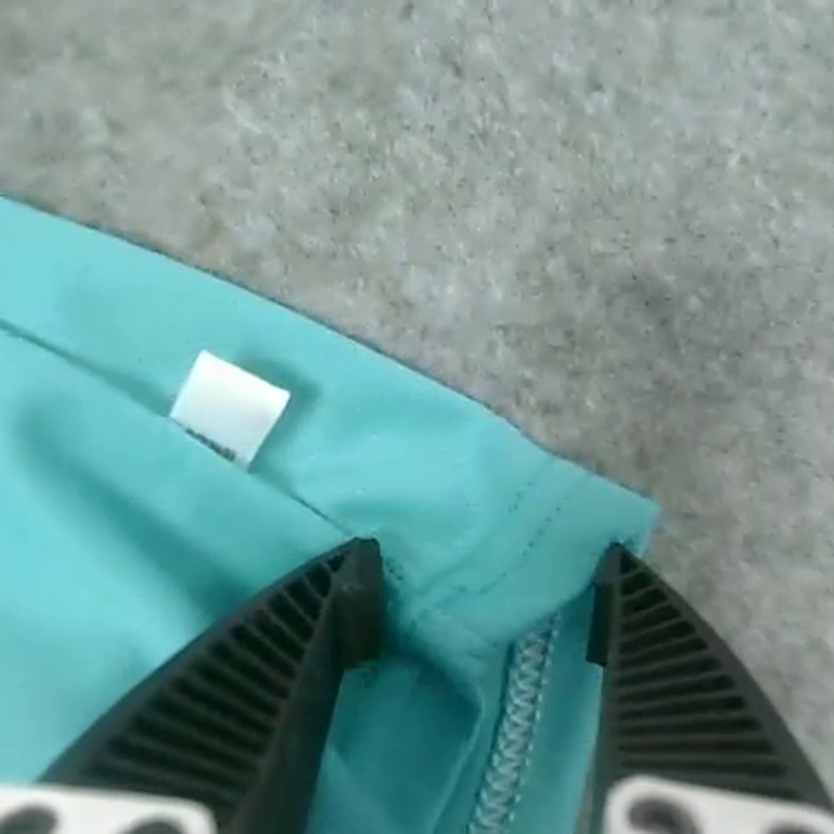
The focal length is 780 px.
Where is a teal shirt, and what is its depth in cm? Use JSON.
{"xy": [46, 523], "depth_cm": 11.8}
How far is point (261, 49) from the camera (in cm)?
14.0
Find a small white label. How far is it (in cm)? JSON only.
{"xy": [230, 409], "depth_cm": 12.3}
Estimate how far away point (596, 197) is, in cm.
15.3
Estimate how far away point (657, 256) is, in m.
0.154
